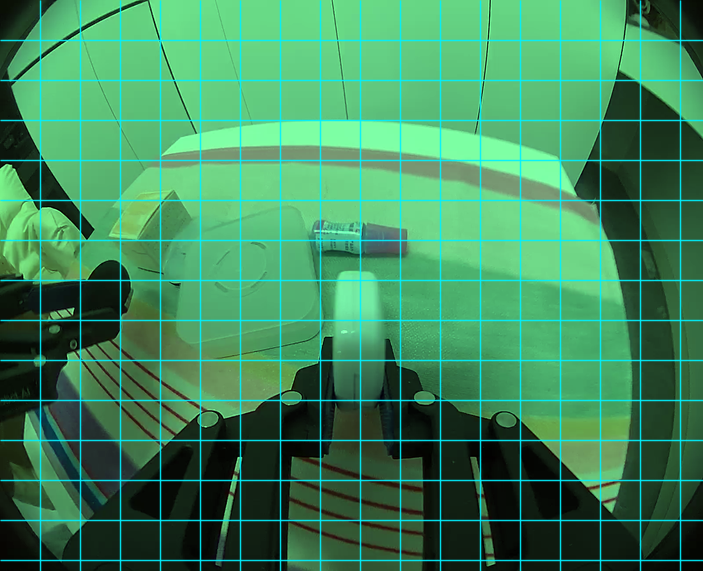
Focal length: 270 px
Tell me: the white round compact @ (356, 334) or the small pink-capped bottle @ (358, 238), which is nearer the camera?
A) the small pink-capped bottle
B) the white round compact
B
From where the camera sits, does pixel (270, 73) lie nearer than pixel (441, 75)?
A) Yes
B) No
B
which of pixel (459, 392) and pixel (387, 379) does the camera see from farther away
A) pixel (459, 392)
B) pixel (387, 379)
A
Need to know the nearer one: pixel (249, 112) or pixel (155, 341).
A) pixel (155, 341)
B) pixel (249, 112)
A
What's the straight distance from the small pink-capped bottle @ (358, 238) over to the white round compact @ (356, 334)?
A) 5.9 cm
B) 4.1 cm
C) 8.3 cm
C
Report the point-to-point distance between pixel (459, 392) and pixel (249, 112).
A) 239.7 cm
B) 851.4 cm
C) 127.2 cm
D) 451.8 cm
C
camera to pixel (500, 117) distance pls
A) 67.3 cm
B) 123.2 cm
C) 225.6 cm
A
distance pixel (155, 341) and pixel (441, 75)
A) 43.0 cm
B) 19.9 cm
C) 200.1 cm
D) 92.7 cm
D
